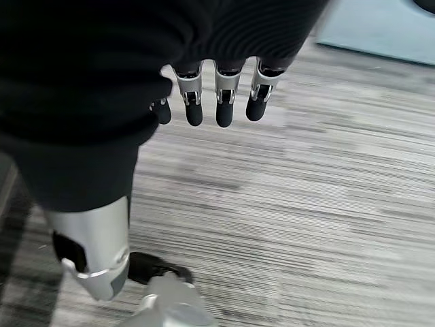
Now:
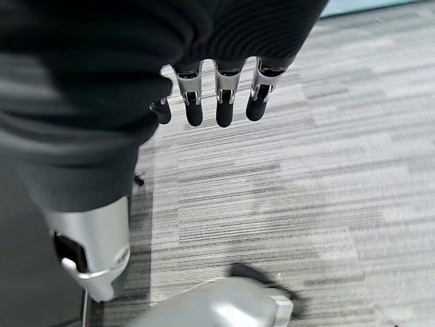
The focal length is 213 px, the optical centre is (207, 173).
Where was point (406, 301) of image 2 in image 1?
out of view
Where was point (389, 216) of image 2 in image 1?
[318, 267]
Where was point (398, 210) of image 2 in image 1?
[329, 264]
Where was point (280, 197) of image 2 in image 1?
[228, 220]
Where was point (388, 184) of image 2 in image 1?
[328, 237]
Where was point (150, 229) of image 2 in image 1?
hidden
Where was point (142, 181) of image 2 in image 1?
hidden
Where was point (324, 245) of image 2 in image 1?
[253, 280]
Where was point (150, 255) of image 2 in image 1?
hidden
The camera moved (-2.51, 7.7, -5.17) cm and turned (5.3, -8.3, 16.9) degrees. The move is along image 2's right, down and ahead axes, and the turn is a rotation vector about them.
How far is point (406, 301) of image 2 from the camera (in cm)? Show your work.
In image 1: out of view, so can't triangulate
Depth by eye ≈ 46.2 cm
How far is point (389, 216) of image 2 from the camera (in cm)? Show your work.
In image 1: (318, 267)
Lens distortion: small
With the camera's turn undone = (318, 267) rotated by (-5.3, 8.3, -16.9) degrees = (397, 255)
Shift in y = 255 - 216 = 39 px
Pixels from centre = 255 - 173 = 82 px
Depth = (focal length · move down - pixels from centre · move ahead) / shift = (213 · 7.7 - 82 · (-5.17)) / 39 = (1640.1 - (-423.94)) / 39 = 2064.04 / 39 = 52.9 cm
